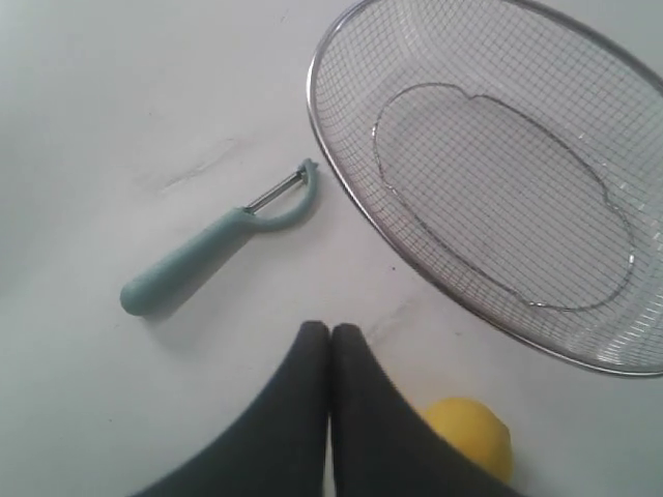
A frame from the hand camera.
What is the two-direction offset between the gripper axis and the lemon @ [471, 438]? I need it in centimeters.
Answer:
7.4 cm right, 12.5 cm down
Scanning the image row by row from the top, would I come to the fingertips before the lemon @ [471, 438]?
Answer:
yep
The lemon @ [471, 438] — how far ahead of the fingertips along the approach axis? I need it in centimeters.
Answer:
~11.3 cm
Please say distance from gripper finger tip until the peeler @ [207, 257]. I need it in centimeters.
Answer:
~24.6 cm
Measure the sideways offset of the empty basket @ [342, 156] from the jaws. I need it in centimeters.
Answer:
1.0 cm right
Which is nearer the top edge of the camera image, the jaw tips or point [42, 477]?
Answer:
the jaw tips
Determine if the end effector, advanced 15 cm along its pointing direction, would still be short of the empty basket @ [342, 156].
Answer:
yep
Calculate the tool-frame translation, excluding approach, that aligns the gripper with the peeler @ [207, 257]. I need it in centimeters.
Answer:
8.3 cm left, 6.9 cm down
